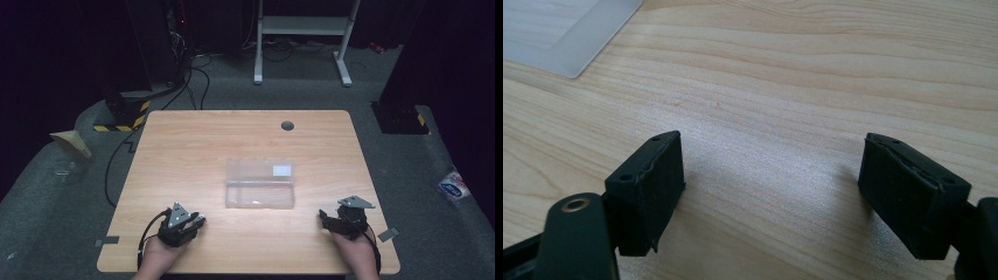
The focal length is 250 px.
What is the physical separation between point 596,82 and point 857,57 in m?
0.137

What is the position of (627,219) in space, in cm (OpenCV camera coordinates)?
(-3.0, 2.0, 6.1)

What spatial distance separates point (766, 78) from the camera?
0.424 feet

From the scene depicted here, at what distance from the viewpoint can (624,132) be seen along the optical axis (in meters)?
0.114

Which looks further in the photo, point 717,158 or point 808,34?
point 808,34

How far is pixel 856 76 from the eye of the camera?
130 mm

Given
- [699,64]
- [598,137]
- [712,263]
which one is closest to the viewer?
[712,263]

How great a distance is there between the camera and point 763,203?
0.099m

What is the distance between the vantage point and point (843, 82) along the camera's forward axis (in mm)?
128

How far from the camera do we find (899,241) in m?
0.092

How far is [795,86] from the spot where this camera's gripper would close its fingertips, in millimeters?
39

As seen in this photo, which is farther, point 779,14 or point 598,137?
point 779,14

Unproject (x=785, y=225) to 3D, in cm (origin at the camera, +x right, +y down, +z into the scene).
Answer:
(1.3, 3.2, 9.5)

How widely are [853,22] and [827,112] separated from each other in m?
0.069

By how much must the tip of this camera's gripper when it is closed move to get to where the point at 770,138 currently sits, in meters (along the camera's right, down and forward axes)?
(0.000, -0.007, 0.001)

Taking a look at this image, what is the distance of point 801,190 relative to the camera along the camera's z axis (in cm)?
10.2

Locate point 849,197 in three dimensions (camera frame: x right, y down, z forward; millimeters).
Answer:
(39, 23, 100)

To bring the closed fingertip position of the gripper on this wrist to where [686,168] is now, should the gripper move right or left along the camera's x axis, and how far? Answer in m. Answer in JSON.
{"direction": "left", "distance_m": 0.035}

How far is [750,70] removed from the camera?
13.2cm

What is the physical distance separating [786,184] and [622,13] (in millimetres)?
143

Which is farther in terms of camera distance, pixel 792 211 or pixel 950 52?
pixel 950 52

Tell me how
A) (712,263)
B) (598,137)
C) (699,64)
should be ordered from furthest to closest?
(699,64) > (598,137) > (712,263)

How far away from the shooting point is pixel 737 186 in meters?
0.103

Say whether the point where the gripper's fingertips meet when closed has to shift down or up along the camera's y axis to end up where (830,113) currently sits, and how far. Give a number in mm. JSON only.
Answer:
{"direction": "up", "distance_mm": 19}

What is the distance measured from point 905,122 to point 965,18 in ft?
0.308

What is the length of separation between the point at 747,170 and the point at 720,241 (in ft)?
0.096
